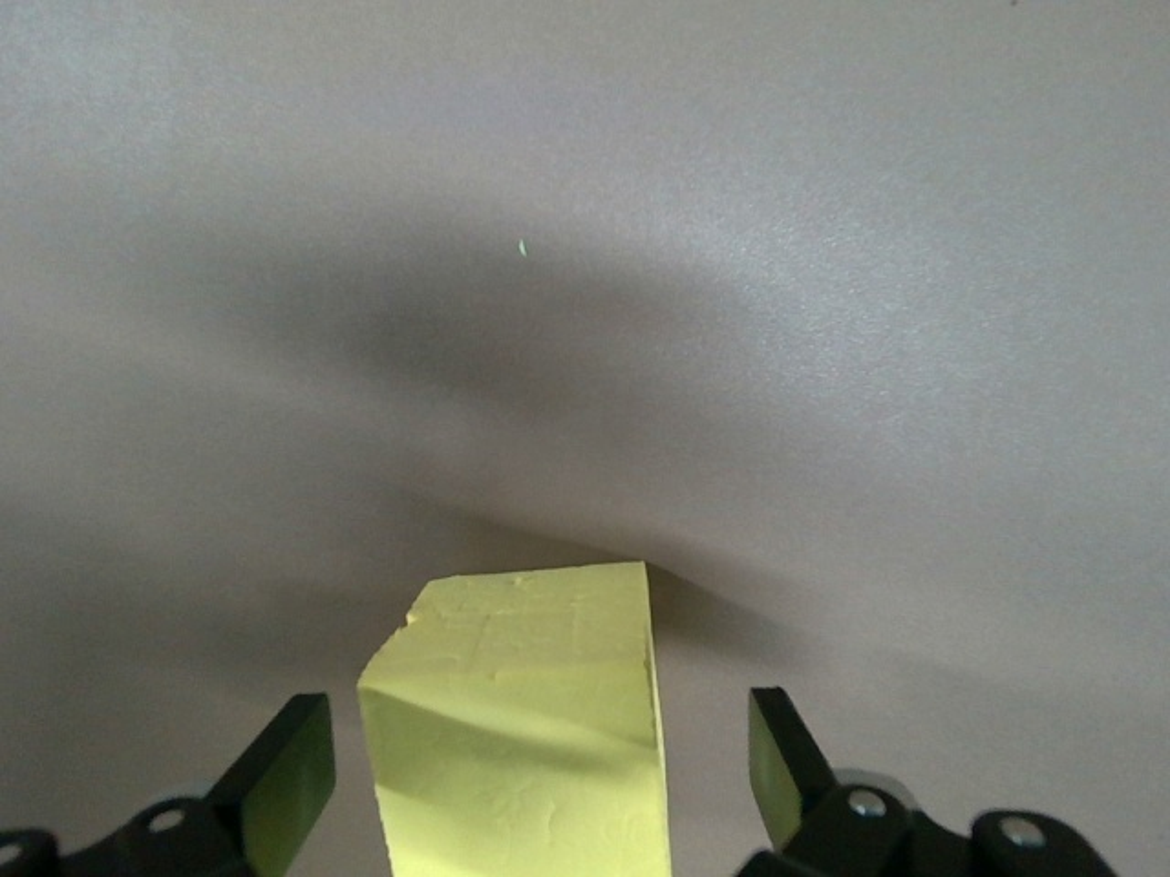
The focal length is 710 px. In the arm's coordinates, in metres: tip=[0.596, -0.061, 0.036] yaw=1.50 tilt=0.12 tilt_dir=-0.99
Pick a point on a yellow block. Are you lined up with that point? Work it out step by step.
Yellow block: at (509, 704)
Going straight down, the gripper lands at: (542, 698)
Gap right in the picture ~ -0.003 m
Gap up in the picture ~ 0.011 m
Picture right, in the arm's axes = (cos(yaw), sin(yaw)) = (cos(1.50), sin(1.50)) = (0.071, 0.997)
Picture up, in the arm's axes = (-sin(yaw), cos(yaw)) = (-0.997, 0.071)
Move = gap right * picture right + gap up * picture up = -0.003 * (0.071, 0.997) + 0.011 * (-0.997, 0.071) = (-0.011, -0.002) m
New position = tip + move = (0.596, -0.061) + (-0.011, -0.002) = (0.585, -0.063) m
Distance to move = sqrt((-0.011)**2 + (-0.002)**2) = 0.011 m
Lined up (within 0.02 m)? 0.011 < 0.02, so yes
